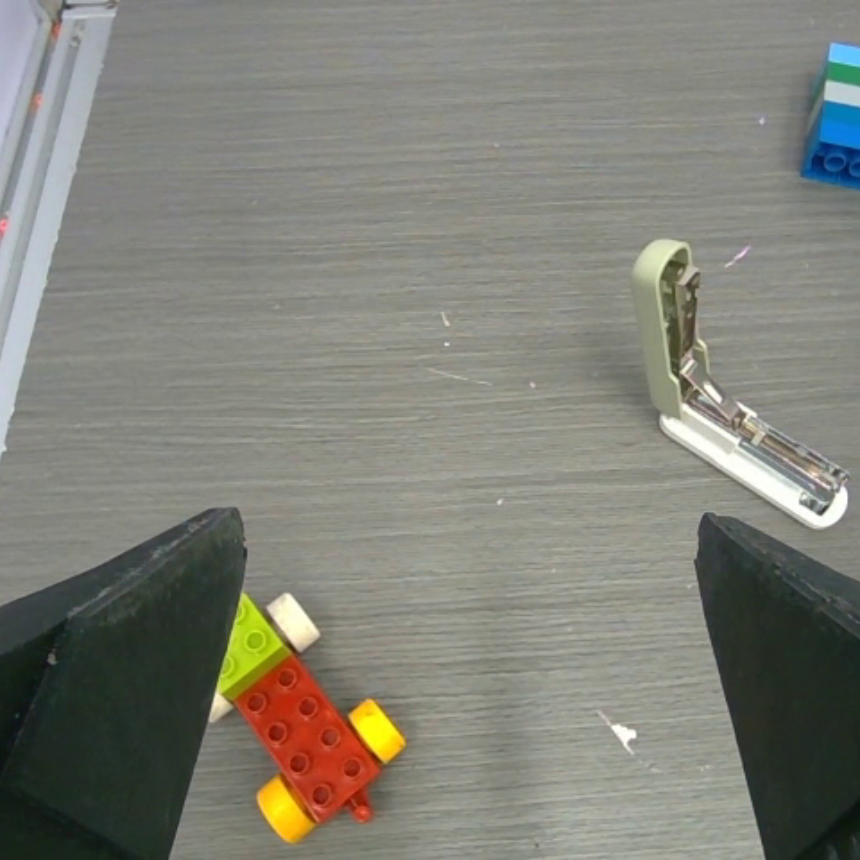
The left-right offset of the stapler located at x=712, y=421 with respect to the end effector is 121 mm right.
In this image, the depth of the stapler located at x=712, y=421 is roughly 394 mm.
